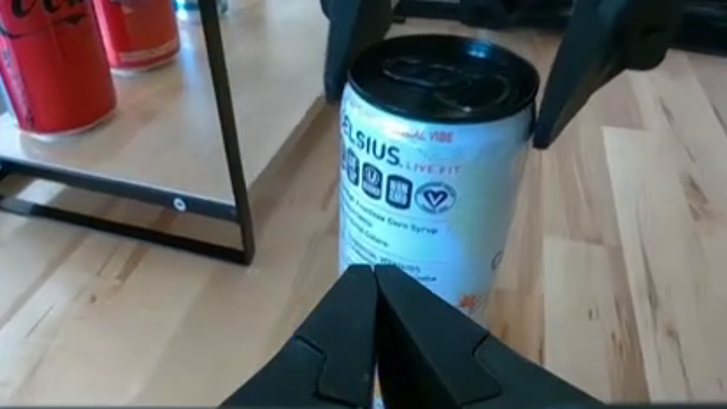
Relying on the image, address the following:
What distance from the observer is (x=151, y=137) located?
344 millimetres

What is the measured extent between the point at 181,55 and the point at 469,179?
35.4 centimetres

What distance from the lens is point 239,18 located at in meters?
0.51

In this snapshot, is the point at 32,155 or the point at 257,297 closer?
the point at 257,297

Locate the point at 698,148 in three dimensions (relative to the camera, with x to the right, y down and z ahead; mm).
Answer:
(243, -41, 430)

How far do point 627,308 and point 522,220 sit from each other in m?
0.08

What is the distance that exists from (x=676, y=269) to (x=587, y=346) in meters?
0.09

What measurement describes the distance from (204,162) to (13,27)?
12.5 centimetres

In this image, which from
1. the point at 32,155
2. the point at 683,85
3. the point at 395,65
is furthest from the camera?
the point at 683,85

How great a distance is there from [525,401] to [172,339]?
0.827ft

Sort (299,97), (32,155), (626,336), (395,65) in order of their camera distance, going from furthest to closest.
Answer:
1. (299,97)
2. (32,155)
3. (626,336)
4. (395,65)

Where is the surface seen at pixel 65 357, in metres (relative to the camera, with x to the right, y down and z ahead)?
(-0.146, 0.075, 0.269)

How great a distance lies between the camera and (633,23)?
18.3 centimetres

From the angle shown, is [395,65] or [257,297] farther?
[257,297]

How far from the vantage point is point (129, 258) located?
1.063 ft

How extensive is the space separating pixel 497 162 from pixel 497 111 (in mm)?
14

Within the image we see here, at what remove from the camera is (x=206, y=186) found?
1.000ft

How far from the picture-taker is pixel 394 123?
5.83 inches

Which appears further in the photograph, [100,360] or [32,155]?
[32,155]

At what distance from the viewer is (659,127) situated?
1.486ft

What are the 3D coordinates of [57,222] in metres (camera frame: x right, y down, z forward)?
(-0.195, 0.011, 0.348)

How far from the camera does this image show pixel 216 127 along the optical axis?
35.5 cm

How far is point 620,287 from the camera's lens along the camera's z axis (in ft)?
1.04
